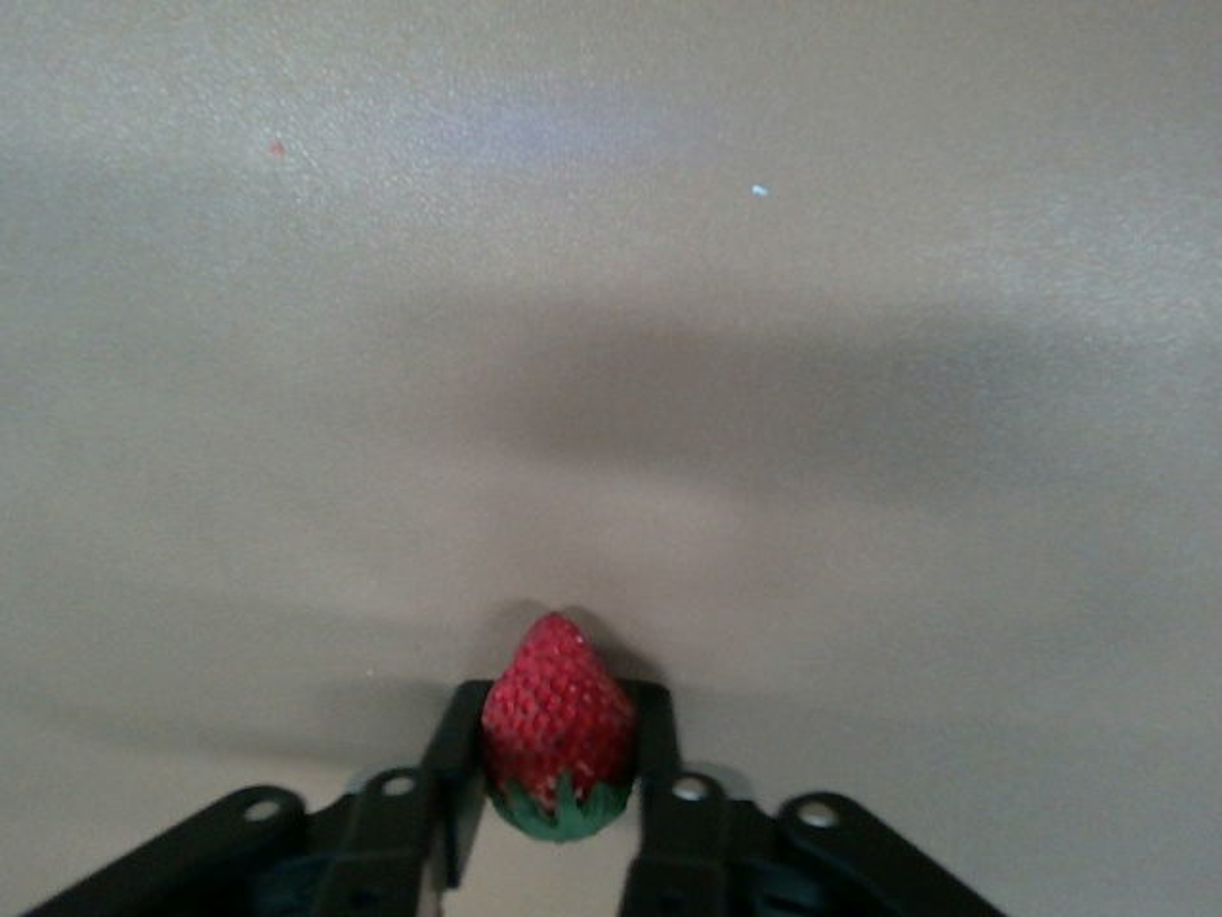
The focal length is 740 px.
What gripper opening do I need for the strawberry at column 558, row 721, in mm? A rough figure will do. -> 29mm
